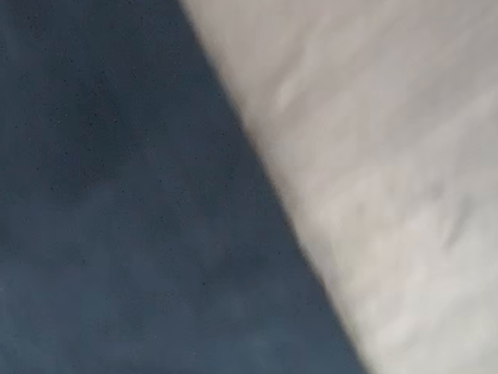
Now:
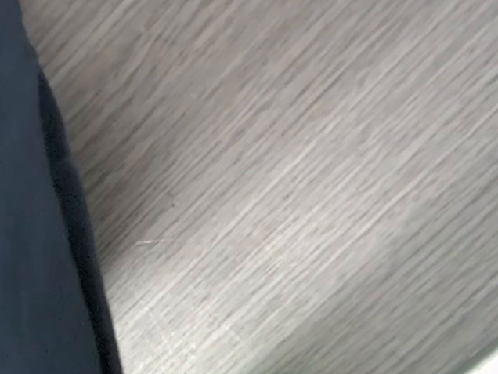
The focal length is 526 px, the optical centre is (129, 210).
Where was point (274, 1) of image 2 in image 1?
out of view
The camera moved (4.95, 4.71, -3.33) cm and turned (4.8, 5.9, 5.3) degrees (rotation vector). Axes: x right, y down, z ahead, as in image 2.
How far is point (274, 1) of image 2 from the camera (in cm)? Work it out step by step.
In image 1: out of view, so can't triangulate
Depth ~ 14.9 cm
